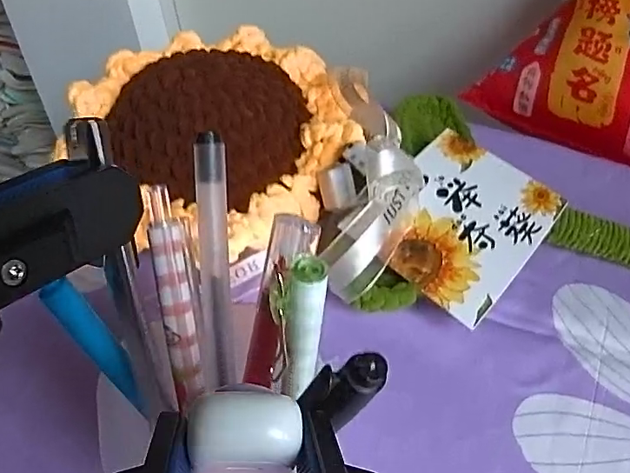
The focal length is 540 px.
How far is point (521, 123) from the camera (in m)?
0.399
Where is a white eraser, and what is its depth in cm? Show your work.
Location: (245, 429)
Edges: (187, 451), (301, 438)
Span in pixels = √((301 - 187)² + (451 - 438)²) = 115 px
True span ≈ 2.4 cm
Depth = focal length × true span / span in pixels = 540 × 2.4 / 115 = 11.3 cm
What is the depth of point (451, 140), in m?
0.301
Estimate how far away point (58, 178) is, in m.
0.115
